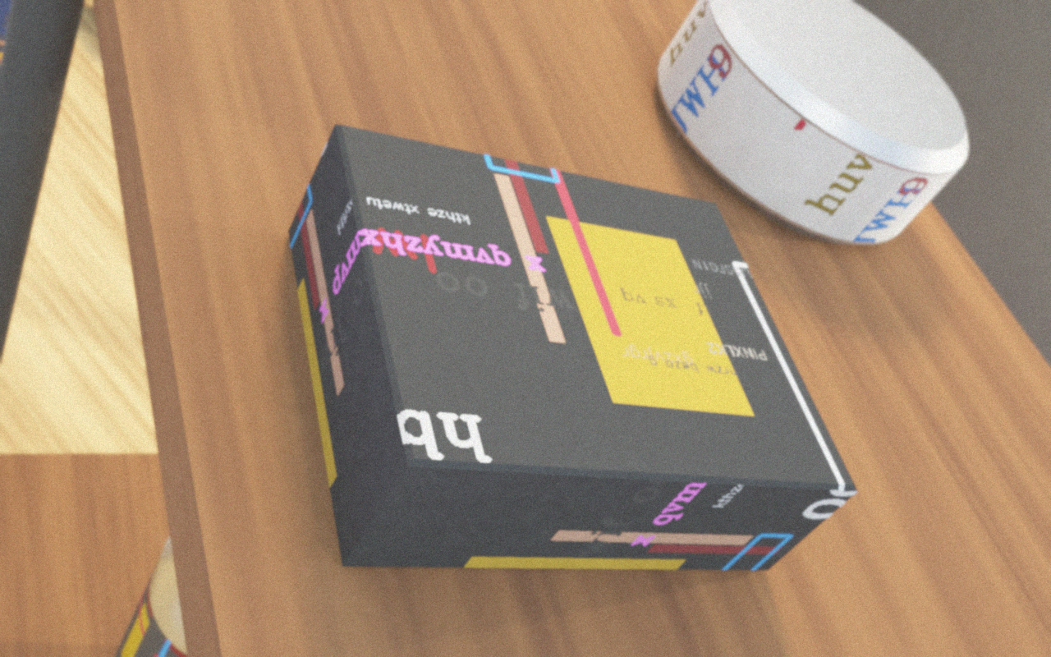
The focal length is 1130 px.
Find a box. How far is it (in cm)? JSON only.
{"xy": [545, 370], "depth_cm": 17.8}
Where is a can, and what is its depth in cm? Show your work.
Pixel: (812, 114)
Edges: (690, 13), (925, 203)
Span in pixels = √((925 − 690)² + (203 − 13)²) = 302 px
Physical span ≈ 8.1 cm
Distance = focal length × physical span / span in pixels = 1130 × 8.1 / 302 = 30.3 cm
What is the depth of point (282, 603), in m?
0.16
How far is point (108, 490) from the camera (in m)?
0.47
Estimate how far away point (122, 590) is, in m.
0.45
